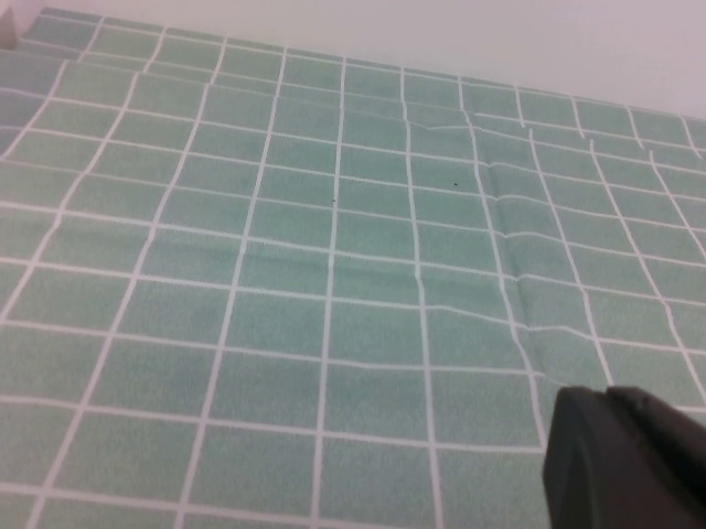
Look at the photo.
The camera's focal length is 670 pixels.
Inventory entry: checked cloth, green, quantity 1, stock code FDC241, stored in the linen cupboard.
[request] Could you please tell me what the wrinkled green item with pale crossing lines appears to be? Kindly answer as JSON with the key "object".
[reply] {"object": "tablecloth"}
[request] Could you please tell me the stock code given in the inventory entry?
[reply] The stock code given in the entry is FDC241.
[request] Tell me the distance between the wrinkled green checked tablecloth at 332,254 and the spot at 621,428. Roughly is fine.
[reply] The real-world distance between the wrinkled green checked tablecloth at 332,254 and the spot at 621,428 is approximately 13 inches.
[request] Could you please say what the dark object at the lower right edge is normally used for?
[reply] Gripping and holding things
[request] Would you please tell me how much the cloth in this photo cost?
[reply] I'm sorry, but I can't tell the cloth's price from the photo.
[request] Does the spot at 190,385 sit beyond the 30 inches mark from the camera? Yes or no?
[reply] no
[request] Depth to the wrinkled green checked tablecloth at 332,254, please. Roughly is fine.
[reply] Measured from the camera, the wrinkled green checked tablecloth at 332,254 is 16 inches away.
